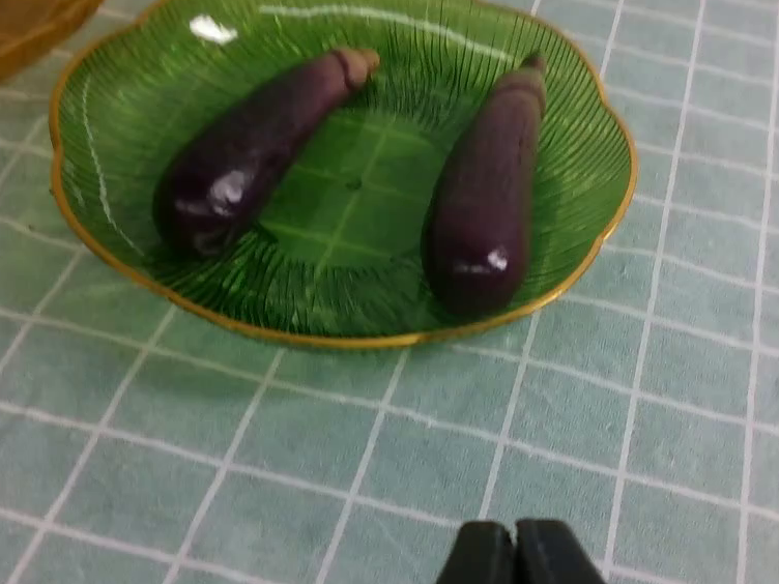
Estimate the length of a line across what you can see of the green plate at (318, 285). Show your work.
True size ≈ 24.4 cm
Edge pixels: (53, 171), (631, 143)
Apparent size = √((631 - 53)² + (171 - 143)²) = 579 px
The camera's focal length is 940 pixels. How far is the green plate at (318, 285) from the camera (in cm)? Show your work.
Distance = focal length × true size / apparent size = 940 × 24.4 / 579 = 39.6 cm
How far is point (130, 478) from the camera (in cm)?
33.4
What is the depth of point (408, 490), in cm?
34.5
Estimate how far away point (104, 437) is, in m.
0.343
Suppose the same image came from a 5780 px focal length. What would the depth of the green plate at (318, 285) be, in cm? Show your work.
Distance = focal length × true size / apparent size = 5780 × 24.4 / 579 = 243.6 cm
